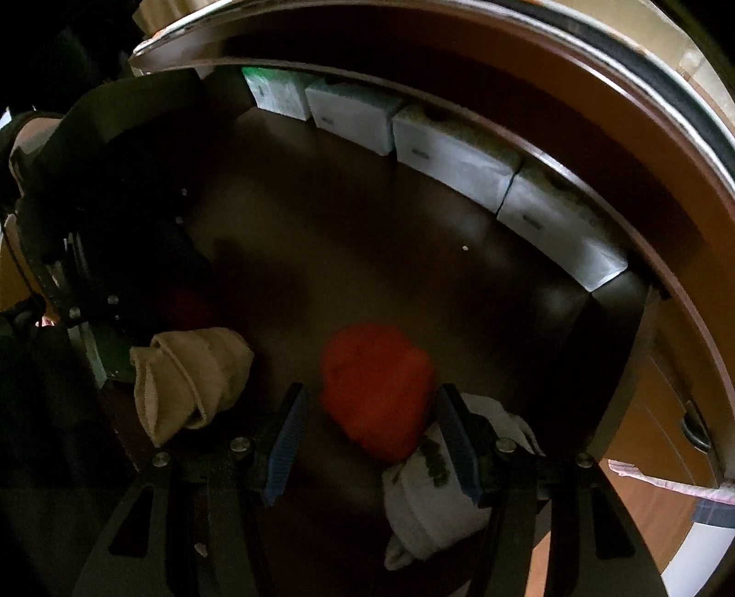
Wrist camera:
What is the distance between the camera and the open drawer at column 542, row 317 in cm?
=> About 18.8 cm
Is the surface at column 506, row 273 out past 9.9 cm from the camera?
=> Yes
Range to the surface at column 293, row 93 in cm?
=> About 22.5 cm
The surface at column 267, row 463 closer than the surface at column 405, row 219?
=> Yes
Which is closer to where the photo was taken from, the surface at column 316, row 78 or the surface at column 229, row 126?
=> The surface at column 316, row 78
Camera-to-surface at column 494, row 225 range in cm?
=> About 20.8 cm
